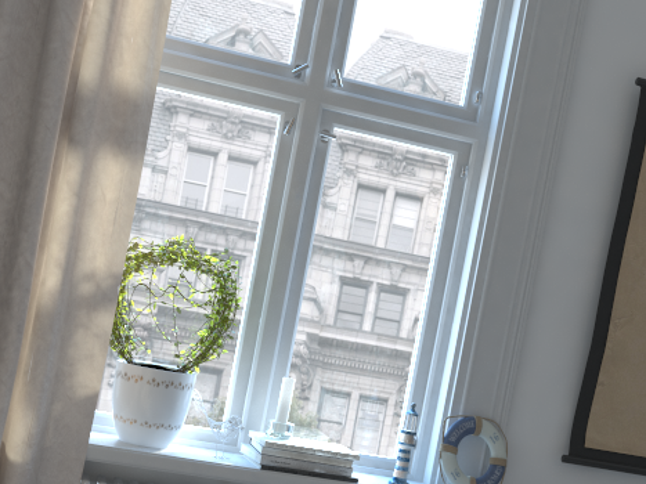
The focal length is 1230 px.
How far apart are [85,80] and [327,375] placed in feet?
3.57

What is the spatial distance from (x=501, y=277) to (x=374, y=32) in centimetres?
79

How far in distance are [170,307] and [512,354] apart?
981 mm

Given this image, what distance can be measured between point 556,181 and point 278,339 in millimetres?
924

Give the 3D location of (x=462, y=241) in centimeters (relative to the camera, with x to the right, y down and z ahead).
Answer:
(41, 0, 357)

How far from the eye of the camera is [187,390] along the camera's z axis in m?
3.25

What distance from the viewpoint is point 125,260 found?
122 inches

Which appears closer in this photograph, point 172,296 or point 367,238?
point 172,296

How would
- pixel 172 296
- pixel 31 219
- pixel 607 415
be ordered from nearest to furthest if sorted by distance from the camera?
pixel 31 219 < pixel 172 296 < pixel 607 415

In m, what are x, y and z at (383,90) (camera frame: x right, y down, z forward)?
(0.18, -0.43, 3.56)

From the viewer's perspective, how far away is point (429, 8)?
11.9 ft

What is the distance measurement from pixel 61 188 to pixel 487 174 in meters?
1.21

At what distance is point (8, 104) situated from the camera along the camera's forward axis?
9.89 ft

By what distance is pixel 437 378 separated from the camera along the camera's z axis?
355cm

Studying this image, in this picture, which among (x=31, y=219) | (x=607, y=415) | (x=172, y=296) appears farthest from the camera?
(x=607, y=415)

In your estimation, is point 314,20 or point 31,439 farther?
point 314,20

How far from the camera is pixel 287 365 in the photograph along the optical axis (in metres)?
3.48

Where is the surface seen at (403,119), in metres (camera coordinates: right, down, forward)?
(0.23, -0.35, 3.54)

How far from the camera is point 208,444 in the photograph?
341 centimetres

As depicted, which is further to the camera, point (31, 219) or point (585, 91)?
point (585, 91)

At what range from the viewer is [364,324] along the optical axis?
3.56 meters

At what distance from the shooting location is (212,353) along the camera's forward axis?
335 cm

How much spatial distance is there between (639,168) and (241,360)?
1279 millimetres
